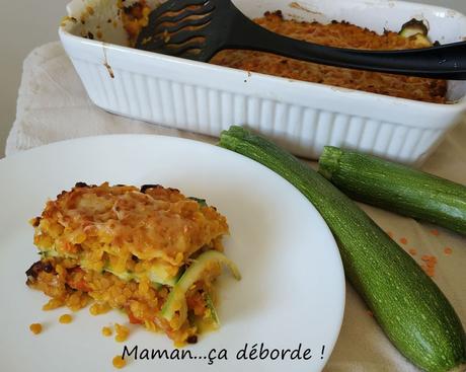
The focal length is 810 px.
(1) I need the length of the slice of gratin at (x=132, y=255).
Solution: 4.3 inches.
